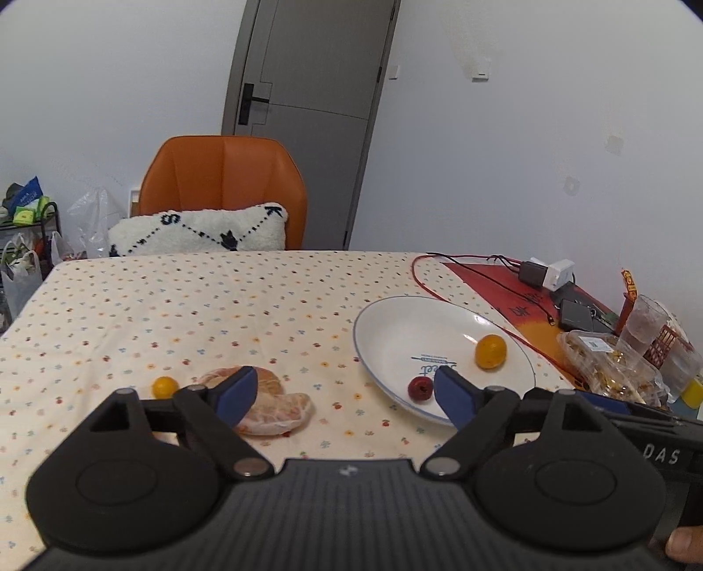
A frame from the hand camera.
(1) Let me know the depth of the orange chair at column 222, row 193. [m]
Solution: It's about 0.860 meters away.
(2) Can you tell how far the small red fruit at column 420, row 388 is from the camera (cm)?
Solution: About 29.0 centimeters.
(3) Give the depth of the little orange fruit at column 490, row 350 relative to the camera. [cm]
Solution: I'd say 33.2 centimeters.
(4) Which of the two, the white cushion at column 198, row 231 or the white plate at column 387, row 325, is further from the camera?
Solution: The white cushion is the more distant one.
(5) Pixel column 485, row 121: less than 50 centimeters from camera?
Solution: no
